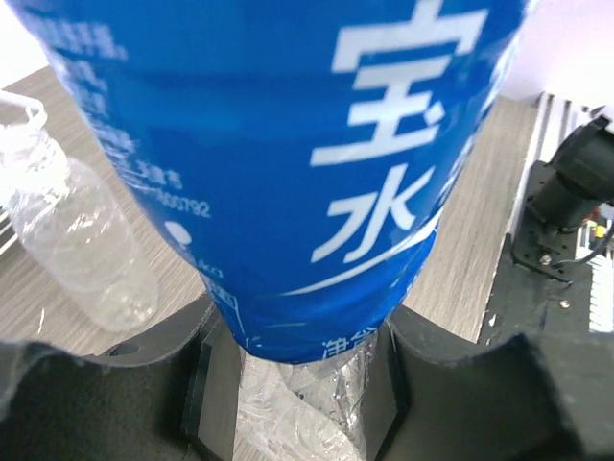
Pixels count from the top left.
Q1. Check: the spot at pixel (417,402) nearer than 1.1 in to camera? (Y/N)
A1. N

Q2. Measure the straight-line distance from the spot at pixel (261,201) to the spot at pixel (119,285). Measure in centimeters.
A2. 28.7 cm

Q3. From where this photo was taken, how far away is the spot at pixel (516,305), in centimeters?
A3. 40.9 cm

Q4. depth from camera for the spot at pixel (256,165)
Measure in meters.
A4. 0.047 m

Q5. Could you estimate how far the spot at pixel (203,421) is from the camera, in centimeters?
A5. 8.0 cm

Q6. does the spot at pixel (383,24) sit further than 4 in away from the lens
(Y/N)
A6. N

